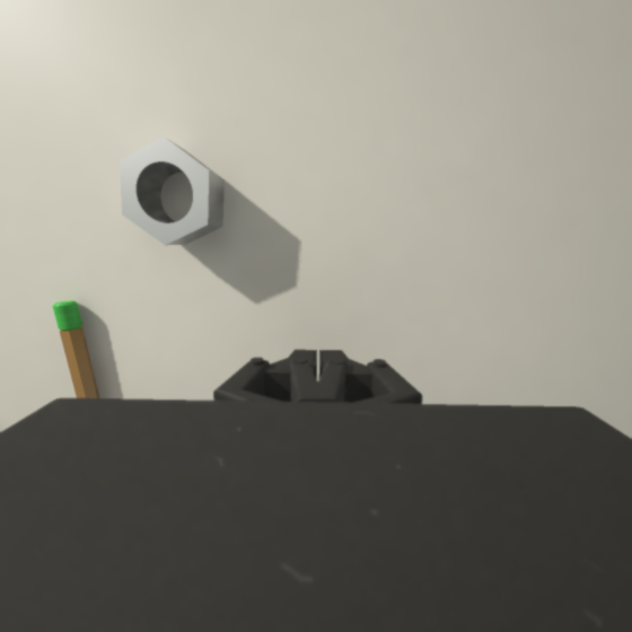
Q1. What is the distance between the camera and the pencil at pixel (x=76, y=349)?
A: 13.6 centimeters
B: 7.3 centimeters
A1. A

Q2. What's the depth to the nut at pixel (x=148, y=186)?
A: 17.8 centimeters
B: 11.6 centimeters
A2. B

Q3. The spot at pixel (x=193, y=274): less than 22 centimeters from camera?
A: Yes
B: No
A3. A

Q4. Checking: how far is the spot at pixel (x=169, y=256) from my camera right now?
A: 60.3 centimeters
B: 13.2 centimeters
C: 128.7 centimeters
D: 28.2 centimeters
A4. B

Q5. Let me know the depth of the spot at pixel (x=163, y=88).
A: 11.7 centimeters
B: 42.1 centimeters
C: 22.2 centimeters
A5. A

